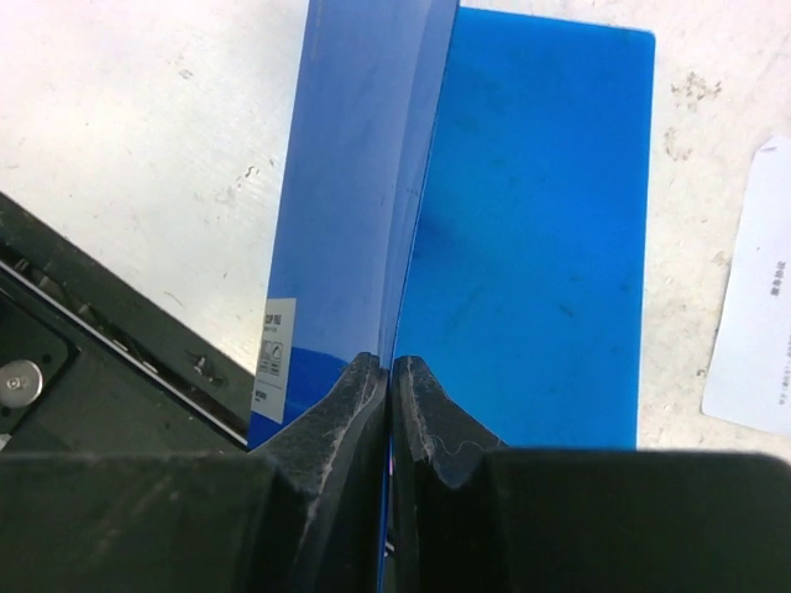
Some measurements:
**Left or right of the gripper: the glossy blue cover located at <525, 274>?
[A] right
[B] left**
[A] right

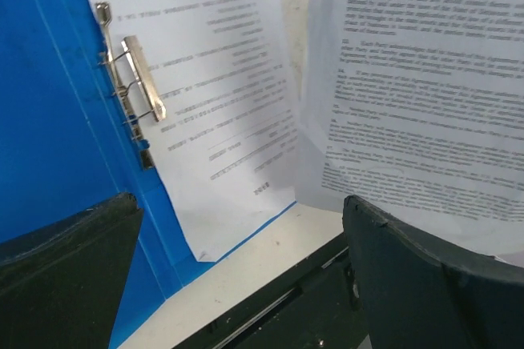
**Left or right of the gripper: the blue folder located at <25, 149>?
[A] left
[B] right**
[A] left

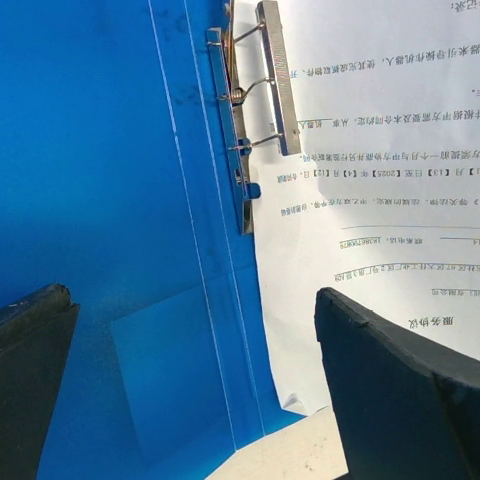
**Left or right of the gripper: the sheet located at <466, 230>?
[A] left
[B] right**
[B] right

